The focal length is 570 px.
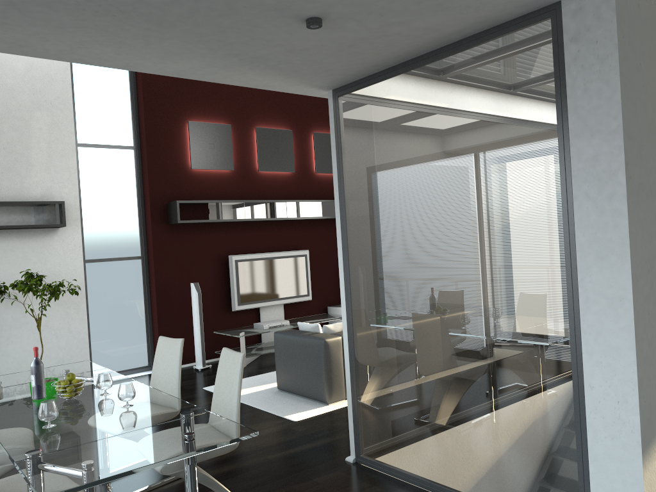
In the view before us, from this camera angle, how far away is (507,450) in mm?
3121

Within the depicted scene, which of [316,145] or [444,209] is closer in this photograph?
[444,209]

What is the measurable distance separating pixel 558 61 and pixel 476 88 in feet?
1.60

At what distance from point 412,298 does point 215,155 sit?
211 inches

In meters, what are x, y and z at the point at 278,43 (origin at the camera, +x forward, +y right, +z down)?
(3.08, -0.27, -1.10)

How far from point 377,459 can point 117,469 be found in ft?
6.91

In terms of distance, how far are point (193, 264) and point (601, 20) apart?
6400 mm

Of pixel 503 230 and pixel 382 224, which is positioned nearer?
pixel 503 230

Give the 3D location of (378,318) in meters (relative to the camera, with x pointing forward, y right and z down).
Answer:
(3.86, 0.35, 0.49)

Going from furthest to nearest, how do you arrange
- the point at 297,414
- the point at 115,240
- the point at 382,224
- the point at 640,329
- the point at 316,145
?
1. the point at 316,145
2. the point at 115,240
3. the point at 297,414
4. the point at 382,224
5. the point at 640,329

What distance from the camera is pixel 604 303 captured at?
2.65 metres

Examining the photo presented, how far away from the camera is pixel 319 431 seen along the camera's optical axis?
484cm

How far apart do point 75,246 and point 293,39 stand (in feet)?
16.7

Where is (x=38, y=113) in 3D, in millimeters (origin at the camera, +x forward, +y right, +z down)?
(6827, -3476, -1590)

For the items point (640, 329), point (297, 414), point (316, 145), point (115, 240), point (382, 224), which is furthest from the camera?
point (316, 145)

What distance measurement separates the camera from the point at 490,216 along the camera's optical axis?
312 cm

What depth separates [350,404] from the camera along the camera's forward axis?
4.13 metres

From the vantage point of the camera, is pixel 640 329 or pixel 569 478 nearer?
pixel 640 329

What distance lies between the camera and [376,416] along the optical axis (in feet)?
12.9

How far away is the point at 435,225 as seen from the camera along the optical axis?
342 cm

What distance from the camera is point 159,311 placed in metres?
7.68

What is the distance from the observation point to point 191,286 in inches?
302

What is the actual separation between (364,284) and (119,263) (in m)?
4.73
